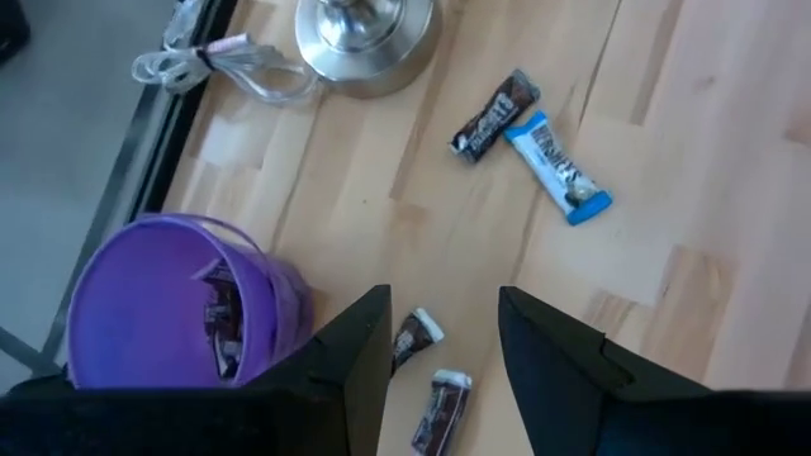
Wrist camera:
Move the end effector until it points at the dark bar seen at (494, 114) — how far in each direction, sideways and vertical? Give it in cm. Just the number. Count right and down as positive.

(+5.7, -3.2)

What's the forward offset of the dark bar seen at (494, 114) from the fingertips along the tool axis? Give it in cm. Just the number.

24.1

